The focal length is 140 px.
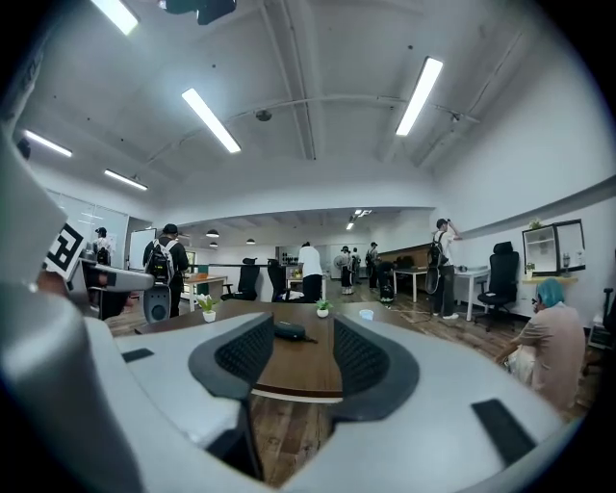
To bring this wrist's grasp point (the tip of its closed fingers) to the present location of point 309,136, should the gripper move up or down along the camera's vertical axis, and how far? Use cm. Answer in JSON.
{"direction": "up", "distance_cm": 210.8}

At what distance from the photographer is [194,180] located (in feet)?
11.506

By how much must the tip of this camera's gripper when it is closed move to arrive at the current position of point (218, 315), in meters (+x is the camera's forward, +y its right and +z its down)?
(0.621, -0.508, 0.378)

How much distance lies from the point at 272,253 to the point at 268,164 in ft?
11.027

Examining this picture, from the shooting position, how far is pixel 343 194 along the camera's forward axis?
113.53 inches

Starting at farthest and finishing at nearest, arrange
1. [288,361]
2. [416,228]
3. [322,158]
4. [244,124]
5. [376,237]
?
[376,237], [416,228], [322,158], [244,124], [288,361]

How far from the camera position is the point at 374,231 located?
16.986 feet

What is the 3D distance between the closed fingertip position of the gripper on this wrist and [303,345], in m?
0.495

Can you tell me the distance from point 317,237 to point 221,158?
3999mm

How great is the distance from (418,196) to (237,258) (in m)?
6.396

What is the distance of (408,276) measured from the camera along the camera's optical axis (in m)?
4.151

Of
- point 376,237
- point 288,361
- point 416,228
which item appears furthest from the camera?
point 376,237

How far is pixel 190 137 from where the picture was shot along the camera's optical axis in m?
2.126

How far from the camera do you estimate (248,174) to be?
10.639 feet

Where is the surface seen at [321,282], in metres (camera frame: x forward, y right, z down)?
(2.657, 0.309, 0.757)

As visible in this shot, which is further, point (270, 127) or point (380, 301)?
point (380, 301)

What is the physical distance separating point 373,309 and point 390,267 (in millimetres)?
4296

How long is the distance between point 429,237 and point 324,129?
3.528 metres

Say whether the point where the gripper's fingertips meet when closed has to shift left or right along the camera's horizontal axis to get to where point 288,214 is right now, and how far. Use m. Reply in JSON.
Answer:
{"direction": "left", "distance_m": 0.376}

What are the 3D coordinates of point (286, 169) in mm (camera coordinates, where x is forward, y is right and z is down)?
(3121, -440, -1667)

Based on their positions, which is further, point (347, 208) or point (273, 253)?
point (273, 253)

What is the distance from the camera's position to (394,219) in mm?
5049

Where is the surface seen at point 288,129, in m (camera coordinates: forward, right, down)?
(2.379, -0.331, -2.179)

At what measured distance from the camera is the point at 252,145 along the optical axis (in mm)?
2774

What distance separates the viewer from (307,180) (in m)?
3.025

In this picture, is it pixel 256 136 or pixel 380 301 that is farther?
pixel 380 301

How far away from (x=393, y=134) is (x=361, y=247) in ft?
12.677
